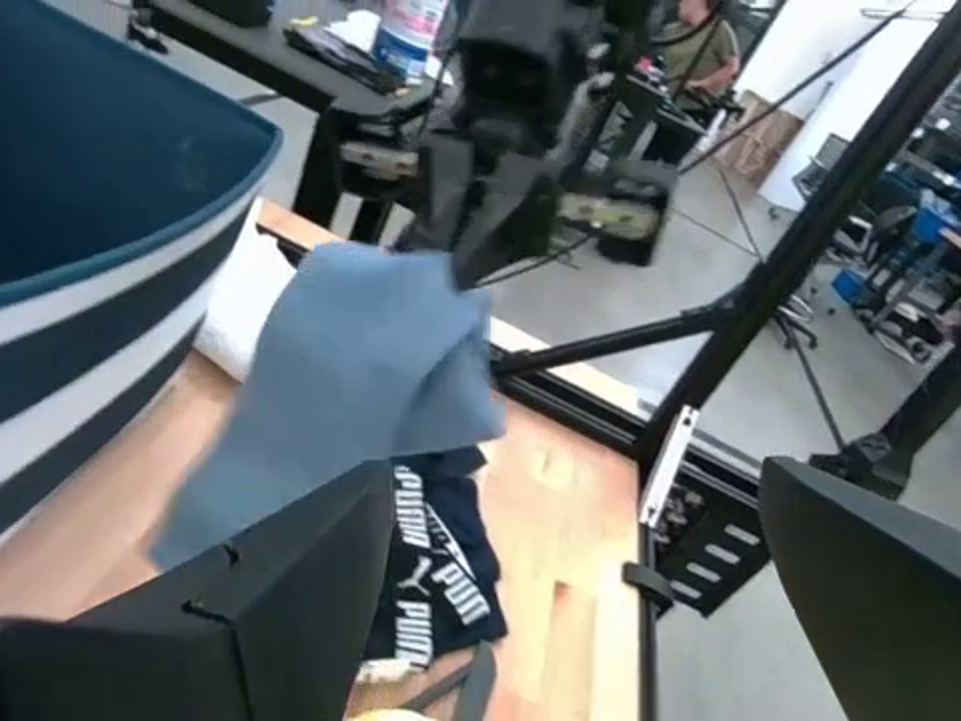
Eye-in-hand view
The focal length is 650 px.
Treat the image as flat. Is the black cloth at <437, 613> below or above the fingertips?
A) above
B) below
B
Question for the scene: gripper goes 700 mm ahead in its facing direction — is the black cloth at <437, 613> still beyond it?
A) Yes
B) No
B
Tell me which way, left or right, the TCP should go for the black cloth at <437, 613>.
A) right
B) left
B
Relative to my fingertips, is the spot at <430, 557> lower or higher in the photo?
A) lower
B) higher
A
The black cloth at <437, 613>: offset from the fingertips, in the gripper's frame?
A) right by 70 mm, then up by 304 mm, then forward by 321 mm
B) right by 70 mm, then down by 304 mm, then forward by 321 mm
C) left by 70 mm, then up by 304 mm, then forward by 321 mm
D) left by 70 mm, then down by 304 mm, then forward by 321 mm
D
